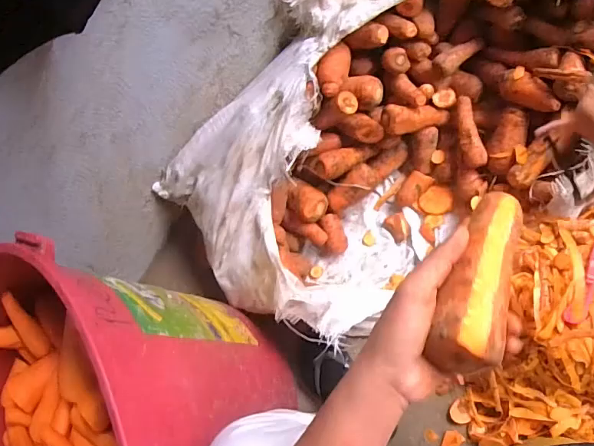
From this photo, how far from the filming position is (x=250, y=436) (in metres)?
0.390

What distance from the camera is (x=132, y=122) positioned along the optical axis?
28.27 inches

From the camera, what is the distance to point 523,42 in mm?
701

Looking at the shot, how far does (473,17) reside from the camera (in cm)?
76.1

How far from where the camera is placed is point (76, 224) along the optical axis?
731 millimetres

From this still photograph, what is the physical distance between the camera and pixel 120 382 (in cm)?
38.4

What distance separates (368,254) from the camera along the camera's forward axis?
846mm

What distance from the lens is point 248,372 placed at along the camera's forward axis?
0.658m
